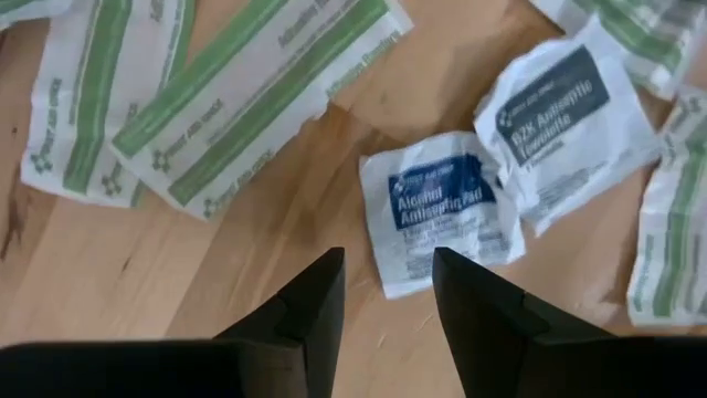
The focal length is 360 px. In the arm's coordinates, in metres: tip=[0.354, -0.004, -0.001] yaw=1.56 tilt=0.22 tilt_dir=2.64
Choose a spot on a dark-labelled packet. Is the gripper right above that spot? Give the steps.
Dark-labelled packet: pixel (563, 111)
Going straight down, the gripper lands at: (388, 254)
Offset right in the picture: about 0.056 m
Offset up in the picture: about 0.046 m
Picture right, in the arm's axes = (cos(yaw), sin(yaw)) = (cos(1.56), sin(1.56)) = (0.011, 1.000)
Picture up, in the arm's axes = (-sin(yaw), cos(yaw)) = (-1.000, 0.011)
Move = offset right * picture right + offset up * picture up = 0.056 * (0.011, 1.000) + 0.046 * (-1.000, 0.011) = (-0.045, 0.057) m
New position = tip + move = (0.354, -0.004) + (-0.045, 0.057) = (0.309, 0.053) m
Distance to move = sqrt((-0.045)^2 + 0.057^2) = 0.073 m
Lined up (within 0.02 m)? 0.073 >= 0.02, so no
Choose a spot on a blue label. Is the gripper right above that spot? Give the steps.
Blue label: pixel (439, 210)
Going straight down, the gripper lands at: (388, 254)
Offset right in the picture: about 0.016 m
Offset up in the picture: about 0.014 m
Picture right, in the arm's axes = (cos(yaw), sin(yaw)) = (cos(1.56), sin(1.56)) = (0.011, 1.000)
Picture up, in the arm's axes = (-sin(yaw), cos(yaw)) = (-1.000, 0.011)
Move = offset right * picture right + offset up * picture up = 0.016 * (0.011, 1.000) + 0.014 * (-1.000, 0.011) = (-0.014, 0.016) m
New position = tip + move = (0.354, -0.004) + (-0.014, 0.016) = (0.340, 0.012) m
Distance to move = sqrt((-0.014)^2 + 0.016^2) = 0.021 m
Lined up (within 0.02 m)? 0.021 >= 0.02, so no
